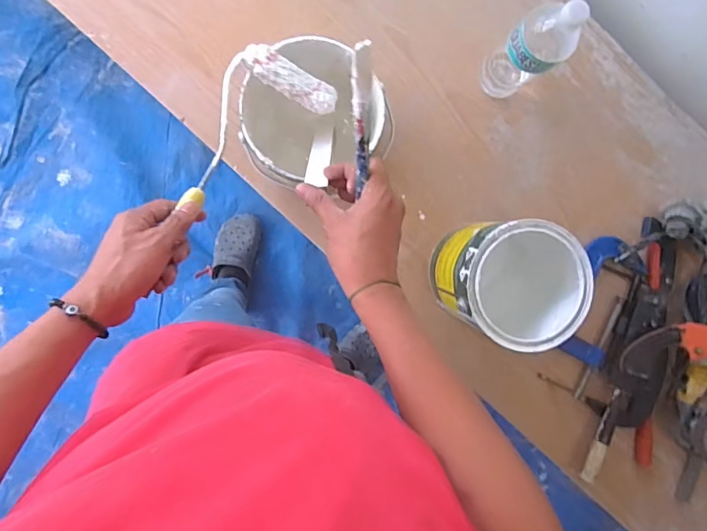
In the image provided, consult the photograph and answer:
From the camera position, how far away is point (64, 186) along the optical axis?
1.351 m

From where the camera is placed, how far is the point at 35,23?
128.8cm

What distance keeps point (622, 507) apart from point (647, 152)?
0.622 m

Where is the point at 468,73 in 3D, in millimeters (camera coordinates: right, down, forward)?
(195, -325, 812)

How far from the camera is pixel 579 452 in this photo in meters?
0.863

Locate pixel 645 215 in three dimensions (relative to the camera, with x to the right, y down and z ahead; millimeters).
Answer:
(503, -89, 841)

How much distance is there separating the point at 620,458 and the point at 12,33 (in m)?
1.702

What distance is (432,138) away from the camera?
798mm

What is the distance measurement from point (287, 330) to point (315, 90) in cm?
93.2

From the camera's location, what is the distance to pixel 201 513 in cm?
24.8

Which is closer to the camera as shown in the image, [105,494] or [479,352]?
[105,494]

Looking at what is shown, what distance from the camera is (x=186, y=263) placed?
4.575 ft

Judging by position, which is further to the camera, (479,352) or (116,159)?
(116,159)

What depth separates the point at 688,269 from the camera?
85.3 cm

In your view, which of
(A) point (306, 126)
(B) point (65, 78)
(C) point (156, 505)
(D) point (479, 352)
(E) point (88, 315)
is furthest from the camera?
(B) point (65, 78)

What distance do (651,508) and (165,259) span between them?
920mm

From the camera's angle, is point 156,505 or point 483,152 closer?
point 156,505

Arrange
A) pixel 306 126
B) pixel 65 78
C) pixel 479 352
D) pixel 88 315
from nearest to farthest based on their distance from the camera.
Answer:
pixel 88 315
pixel 306 126
pixel 479 352
pixel 65 78

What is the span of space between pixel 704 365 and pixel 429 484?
660 mm

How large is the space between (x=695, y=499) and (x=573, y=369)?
33.2cm

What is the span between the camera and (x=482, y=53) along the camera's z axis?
2.619 ft

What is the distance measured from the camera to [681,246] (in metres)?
0.856

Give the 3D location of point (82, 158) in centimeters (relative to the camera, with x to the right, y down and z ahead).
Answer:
(-72.4, -29.2, 134.0)
